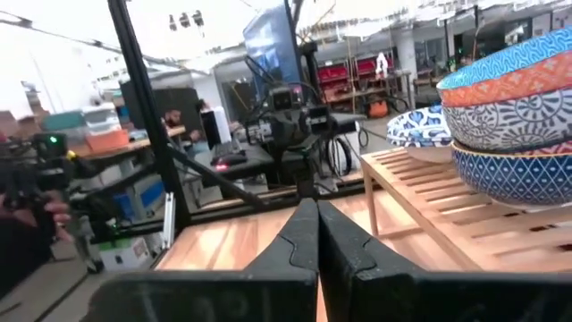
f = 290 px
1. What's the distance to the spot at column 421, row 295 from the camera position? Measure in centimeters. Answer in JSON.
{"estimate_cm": 3.5}
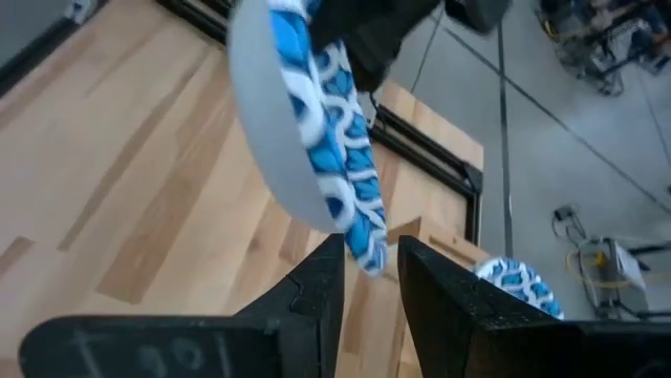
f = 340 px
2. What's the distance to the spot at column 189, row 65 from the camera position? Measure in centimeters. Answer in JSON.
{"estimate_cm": 49.7}
